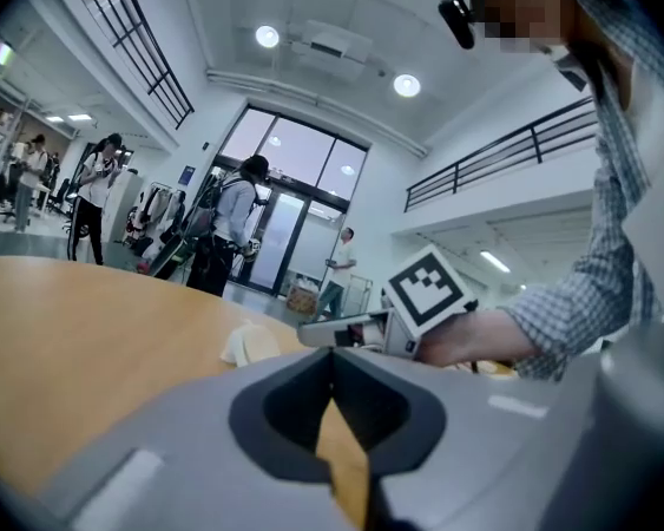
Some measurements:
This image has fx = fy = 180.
Depth reading at the spot near <249, 345>?

The distance from the camera to the spot near <249, 345> is 0.26 meters.

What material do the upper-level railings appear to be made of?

Dark painted metal

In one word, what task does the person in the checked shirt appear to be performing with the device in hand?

Manipulation

please estimate depth for the spot at pixel <432, 130>

The scene depth at the spot at pixel <432, 130> is 3.13 meters.

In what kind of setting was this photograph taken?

A large, high-ceilinged indoor workspace

